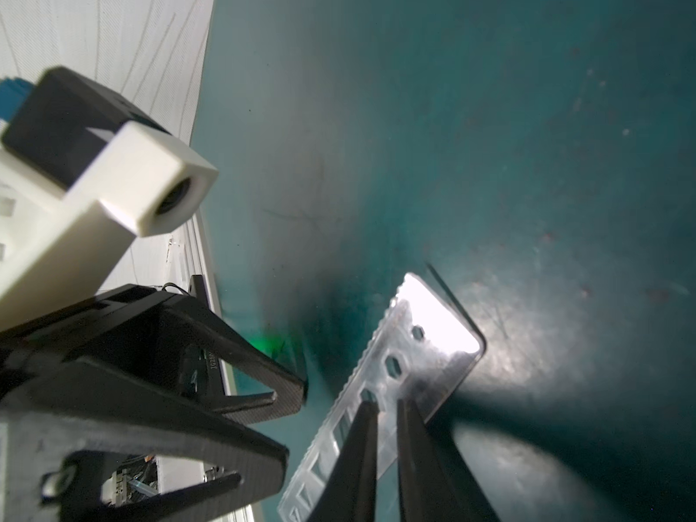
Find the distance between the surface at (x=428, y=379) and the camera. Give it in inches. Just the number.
3.8
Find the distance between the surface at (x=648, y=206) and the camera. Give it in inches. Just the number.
2.1
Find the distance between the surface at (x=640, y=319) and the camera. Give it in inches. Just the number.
2.2
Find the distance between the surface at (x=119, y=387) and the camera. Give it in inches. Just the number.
3.7
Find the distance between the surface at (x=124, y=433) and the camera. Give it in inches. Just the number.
3.4
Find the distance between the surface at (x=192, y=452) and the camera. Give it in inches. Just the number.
3.7
